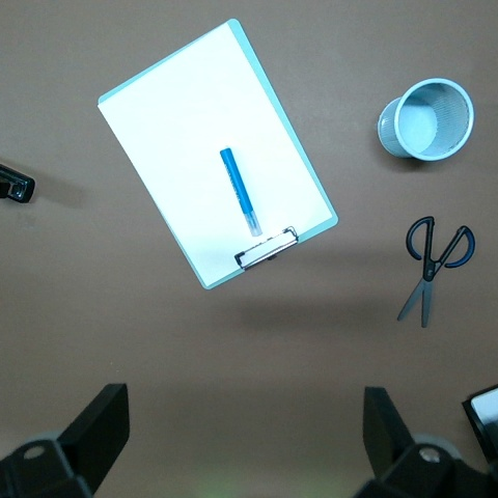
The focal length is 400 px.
The arm's lateral step to align the jaws with the blue marker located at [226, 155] is 5 centimetres left.
Looking down the gripper's axis, the fingertips are behind the blue marker by 41 centimetres.
To line the gripper up with the blue marker in its own frame, it must move 15 centimetres up.
